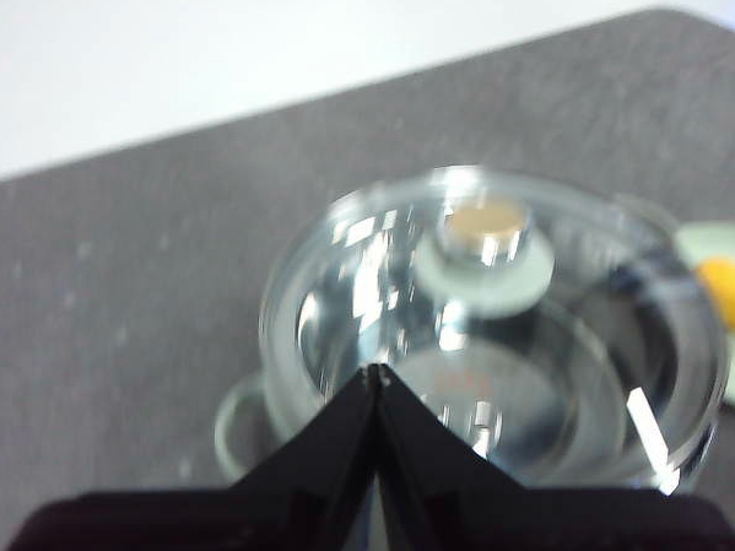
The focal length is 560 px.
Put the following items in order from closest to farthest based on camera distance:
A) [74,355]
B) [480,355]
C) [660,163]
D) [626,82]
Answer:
1. [480,355]
2. [74,355]
3. [660,163]
4. [626,82]

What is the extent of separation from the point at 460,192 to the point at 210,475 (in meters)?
0.268

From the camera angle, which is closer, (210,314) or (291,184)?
(210,314)

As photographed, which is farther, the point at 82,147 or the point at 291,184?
the point at 82,147

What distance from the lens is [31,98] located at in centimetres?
65.4

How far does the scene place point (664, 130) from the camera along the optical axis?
66.0 centimetres

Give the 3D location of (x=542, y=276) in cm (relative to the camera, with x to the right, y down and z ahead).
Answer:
(8.7, 0.1, 27.6)

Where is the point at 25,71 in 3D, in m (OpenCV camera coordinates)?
(-0.386, -0.230, 0.633)

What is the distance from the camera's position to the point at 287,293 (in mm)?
339

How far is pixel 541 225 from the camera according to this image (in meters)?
0.379

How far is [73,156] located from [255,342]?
0.417 m

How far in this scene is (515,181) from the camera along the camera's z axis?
388mm

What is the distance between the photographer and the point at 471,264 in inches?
10.27

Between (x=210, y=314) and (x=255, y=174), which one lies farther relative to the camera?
(x=255, y=174)

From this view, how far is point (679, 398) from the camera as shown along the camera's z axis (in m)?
0.272

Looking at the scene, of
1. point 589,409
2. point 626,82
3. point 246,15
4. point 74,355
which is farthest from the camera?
point 626,82

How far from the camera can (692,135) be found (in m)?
0.648

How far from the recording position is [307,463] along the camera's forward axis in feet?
0.282

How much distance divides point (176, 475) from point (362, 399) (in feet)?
1.131

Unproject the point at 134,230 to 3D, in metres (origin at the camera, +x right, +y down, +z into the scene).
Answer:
(-0.254, -0.050, 0.613)

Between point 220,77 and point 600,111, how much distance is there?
489mm

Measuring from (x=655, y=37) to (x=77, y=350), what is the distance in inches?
35.01

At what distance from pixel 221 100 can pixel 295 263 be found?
1.556 ft
